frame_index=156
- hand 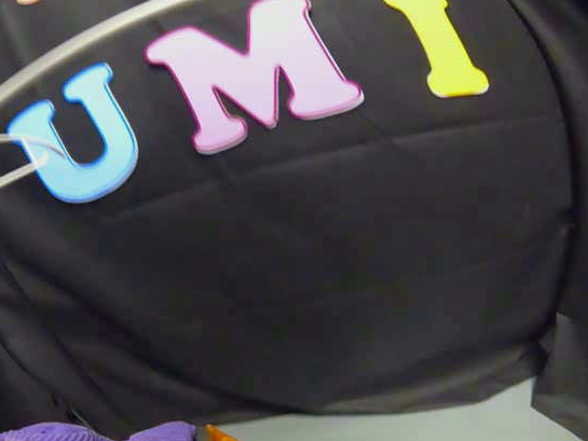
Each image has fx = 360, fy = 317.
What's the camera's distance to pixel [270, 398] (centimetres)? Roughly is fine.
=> 94cm
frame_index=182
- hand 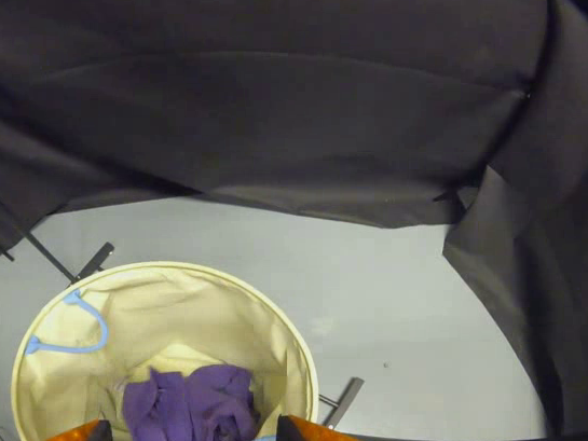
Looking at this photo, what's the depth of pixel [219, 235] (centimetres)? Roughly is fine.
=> 105cm
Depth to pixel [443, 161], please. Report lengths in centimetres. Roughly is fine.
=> 95cm
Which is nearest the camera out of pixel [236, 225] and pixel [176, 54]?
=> pixel [176, 54]
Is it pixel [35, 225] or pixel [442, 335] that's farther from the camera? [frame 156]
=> pixel [442, 335]
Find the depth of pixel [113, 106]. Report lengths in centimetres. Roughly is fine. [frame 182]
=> 65cm
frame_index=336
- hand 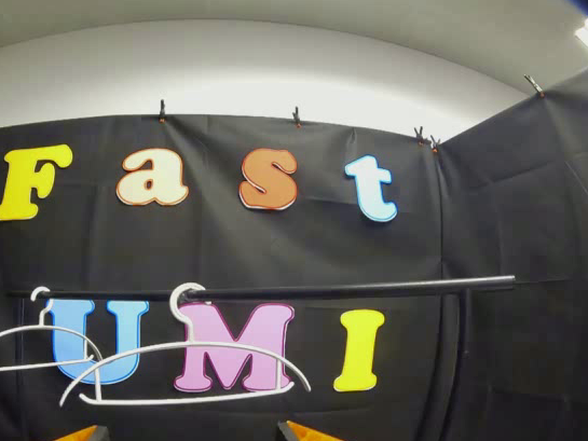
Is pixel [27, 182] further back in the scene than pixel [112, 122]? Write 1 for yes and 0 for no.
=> 0
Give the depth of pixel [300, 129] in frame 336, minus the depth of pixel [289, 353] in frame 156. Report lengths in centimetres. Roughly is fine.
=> 48cm
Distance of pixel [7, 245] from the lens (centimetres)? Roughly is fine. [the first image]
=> 70cm
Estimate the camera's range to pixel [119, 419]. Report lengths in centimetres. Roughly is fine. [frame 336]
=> 74cm
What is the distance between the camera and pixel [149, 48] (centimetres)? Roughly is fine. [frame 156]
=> 57cm
